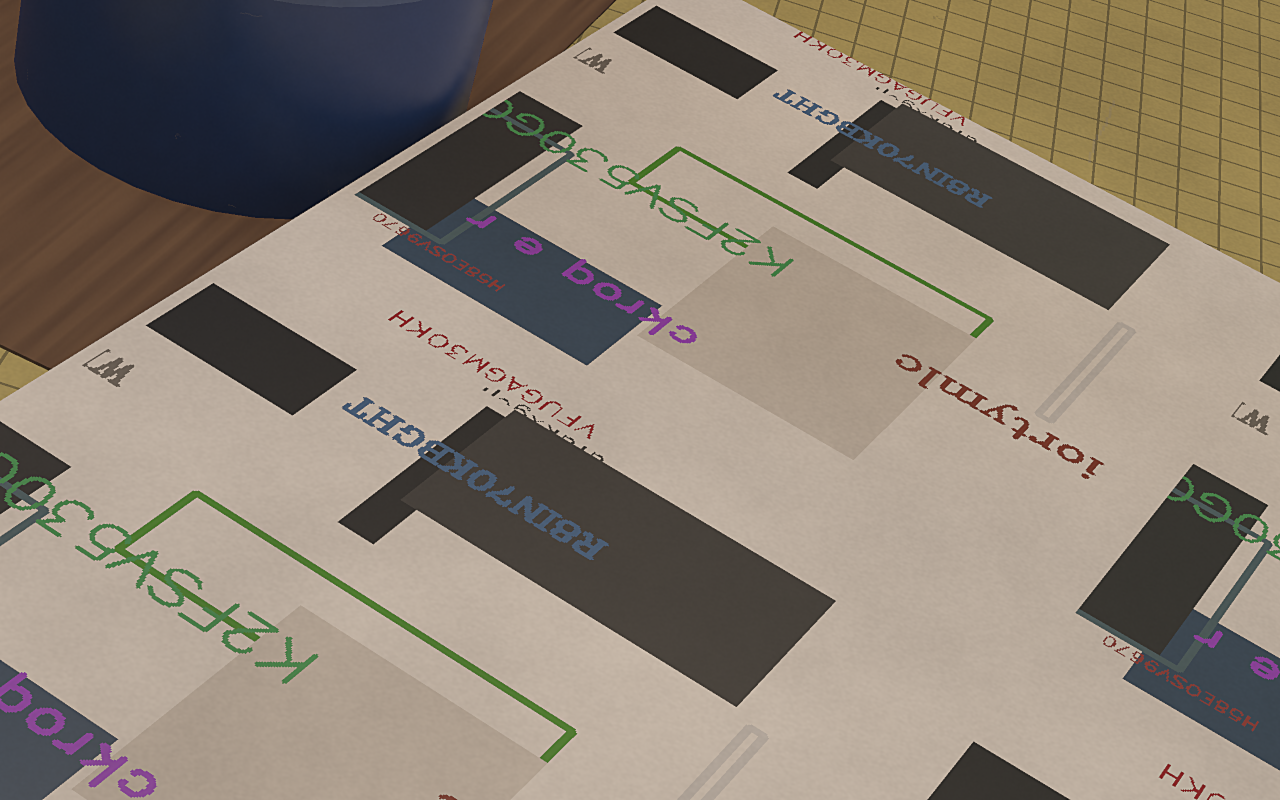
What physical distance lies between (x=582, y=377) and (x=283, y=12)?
73 millimetres

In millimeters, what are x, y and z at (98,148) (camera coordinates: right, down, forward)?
(-86, -40, 421)

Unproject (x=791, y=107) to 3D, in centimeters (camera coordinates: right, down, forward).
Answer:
(2.6, -5.1, 46.0)

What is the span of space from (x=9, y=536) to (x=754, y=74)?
0.598 feet

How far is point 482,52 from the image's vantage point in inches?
18.89

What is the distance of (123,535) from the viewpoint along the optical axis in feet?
1.103

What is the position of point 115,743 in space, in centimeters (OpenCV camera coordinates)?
(-6.1, 4.0, 30.9)

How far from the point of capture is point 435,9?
0.413m

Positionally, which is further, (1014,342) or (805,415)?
(1014,342)

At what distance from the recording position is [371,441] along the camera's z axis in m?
0.363

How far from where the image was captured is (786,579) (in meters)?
0.361

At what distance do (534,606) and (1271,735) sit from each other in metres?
0.102

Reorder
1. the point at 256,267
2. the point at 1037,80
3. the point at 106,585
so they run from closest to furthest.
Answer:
the point at 106,585, the point at 256,267, the point at 1037,80

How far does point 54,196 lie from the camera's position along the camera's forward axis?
41.5 centimetres

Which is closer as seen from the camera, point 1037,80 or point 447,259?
point 447,259

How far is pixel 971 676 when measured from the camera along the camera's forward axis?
1.165ft

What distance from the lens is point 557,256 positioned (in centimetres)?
40.8

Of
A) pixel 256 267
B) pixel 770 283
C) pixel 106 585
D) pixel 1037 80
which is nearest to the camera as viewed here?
pixel 106 585

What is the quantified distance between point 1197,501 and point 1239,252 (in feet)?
0.347

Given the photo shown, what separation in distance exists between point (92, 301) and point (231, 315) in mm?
32

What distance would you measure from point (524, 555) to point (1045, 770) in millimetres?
74

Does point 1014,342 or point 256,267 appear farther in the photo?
point 1014,342

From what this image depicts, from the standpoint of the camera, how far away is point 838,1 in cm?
52.9
